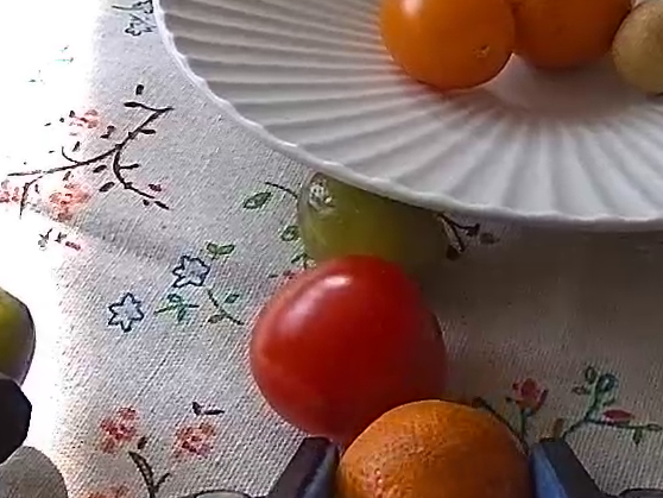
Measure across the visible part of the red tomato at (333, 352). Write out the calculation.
Actual size: about 3.6 cm
Endpoints: (259, 389), (426, 307)
Apparent size = sqrt((426 - 259)^2 + (389 - 307)^2) = 186 px
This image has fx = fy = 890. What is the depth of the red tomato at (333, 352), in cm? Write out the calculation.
Distance = focal length * actual size / apparent size = 890 * 3.6 / 186 = 17.2 cm
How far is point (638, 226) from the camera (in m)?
0.16
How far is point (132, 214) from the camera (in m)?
0.22
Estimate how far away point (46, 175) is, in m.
0.22
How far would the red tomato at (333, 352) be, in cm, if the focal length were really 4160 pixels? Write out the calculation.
Distance = focal length * actual size / apparent size = 4160 * 3.6 / 186 = 80.5 cm
